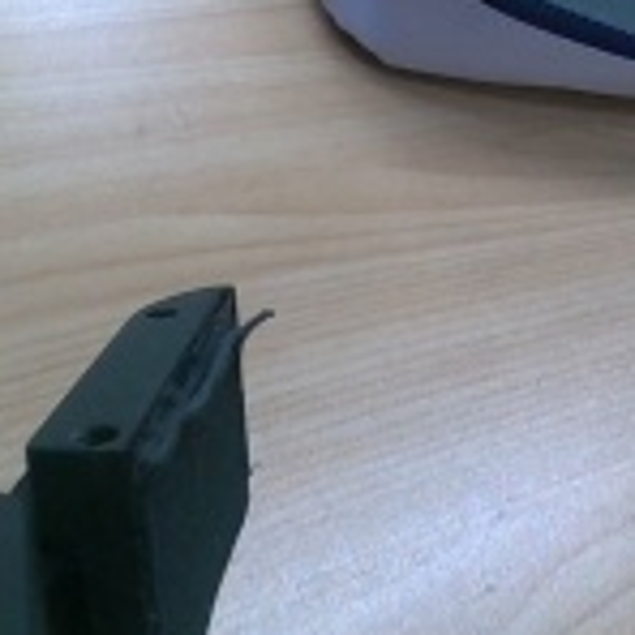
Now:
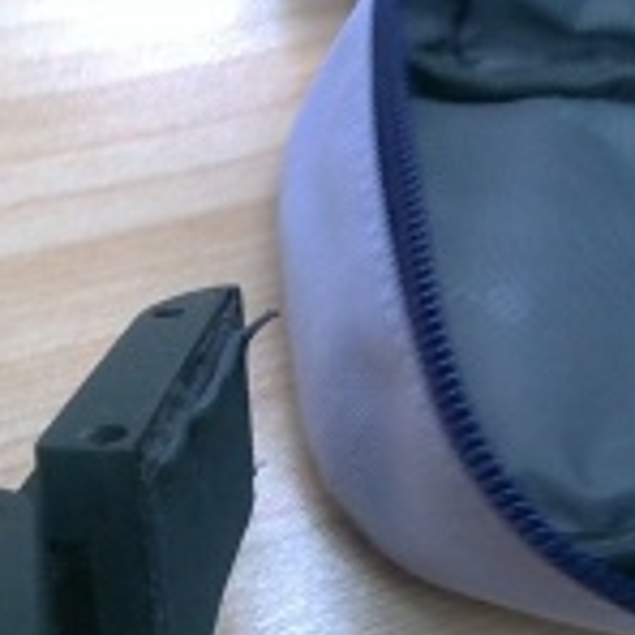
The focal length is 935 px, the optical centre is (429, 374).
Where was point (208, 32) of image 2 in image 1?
out of view
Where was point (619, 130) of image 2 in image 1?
out of view
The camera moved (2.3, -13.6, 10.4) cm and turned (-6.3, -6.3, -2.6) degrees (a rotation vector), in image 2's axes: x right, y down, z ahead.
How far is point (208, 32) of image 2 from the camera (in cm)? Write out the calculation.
In image 1: out of view, so can't triangulate
Depth by eye ~ 17.8 cm
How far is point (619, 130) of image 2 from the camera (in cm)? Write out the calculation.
In image 1: out of view, so can't triangulate
Depth by eye ~ 17.4 cm
